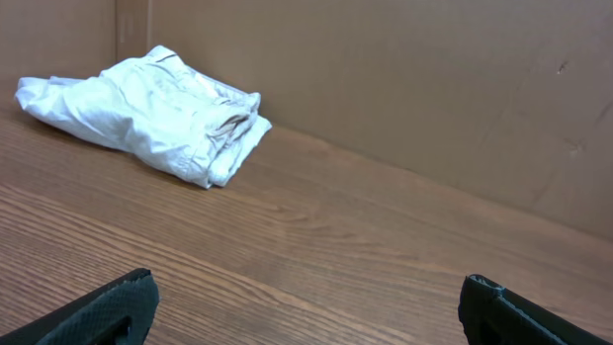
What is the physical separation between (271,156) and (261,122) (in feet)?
0.336

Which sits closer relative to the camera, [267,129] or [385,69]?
[385,69]

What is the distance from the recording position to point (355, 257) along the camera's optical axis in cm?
37.1

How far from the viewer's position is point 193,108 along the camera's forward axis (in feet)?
1.624

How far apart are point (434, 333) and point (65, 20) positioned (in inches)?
29.69

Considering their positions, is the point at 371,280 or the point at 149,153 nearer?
the point at 371,280

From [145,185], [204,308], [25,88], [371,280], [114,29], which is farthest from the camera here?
[114,29]

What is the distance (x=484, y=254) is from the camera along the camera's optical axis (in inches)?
17.60

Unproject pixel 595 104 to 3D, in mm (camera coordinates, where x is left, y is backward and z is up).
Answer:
(-465, -505, 110)

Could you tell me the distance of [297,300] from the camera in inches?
11.72

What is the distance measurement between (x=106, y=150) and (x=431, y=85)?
50.8 cm

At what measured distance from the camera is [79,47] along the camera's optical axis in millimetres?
621

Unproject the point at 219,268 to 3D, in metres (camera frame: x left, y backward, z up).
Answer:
(0.082, -0.305, -0.091)

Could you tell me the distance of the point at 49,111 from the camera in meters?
0.395

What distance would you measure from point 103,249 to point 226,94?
1.203 feet

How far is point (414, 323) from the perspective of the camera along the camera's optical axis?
31.1 cm

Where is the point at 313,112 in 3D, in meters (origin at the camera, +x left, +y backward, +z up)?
(-0.015, -0.622, 0.117)

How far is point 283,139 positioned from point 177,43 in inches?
11.79

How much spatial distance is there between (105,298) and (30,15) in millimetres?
667

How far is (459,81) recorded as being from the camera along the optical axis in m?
0.536

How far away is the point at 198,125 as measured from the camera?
427mm

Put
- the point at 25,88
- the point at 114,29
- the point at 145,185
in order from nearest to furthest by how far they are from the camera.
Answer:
the point at 145,185, the point at 25,88, the point at 114,29

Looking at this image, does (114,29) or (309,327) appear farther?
(114,29)
